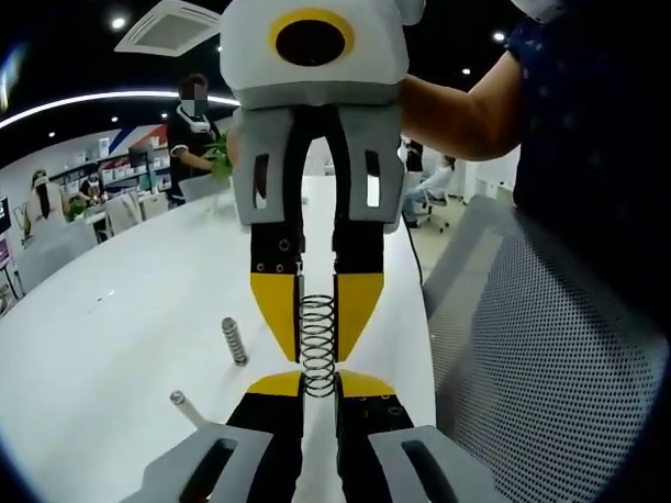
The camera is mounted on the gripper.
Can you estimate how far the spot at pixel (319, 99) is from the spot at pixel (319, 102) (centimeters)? About 0.3 centimeters.
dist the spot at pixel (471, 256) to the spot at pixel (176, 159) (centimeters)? It comes to 147.8 centimeters.
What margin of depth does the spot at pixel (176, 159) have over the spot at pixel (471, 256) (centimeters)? 78.8 centimeters, approximately.
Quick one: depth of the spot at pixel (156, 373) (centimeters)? I'd say 17.5 centimeters.
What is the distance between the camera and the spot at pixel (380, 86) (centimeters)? Close to 8.3 centimeters.
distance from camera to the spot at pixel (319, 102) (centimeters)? Close to 9.7 centimeters.
